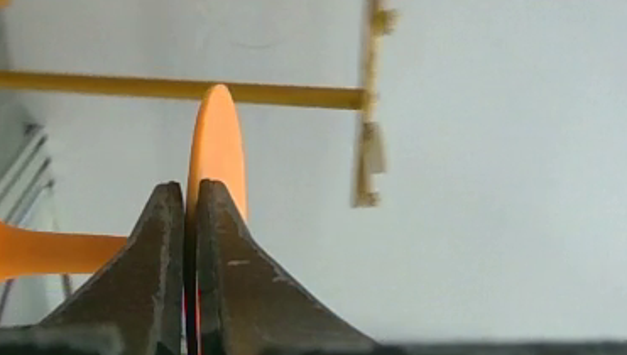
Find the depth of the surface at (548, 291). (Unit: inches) It's 33.7 in away.
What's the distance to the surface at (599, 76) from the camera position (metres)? Somewhere near 0.711 m.
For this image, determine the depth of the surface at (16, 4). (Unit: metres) That's 0.689 m.
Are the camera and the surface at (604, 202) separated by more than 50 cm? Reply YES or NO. YES
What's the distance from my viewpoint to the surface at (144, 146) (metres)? Close to 0.785 m.
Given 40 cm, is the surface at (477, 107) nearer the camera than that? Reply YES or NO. NO
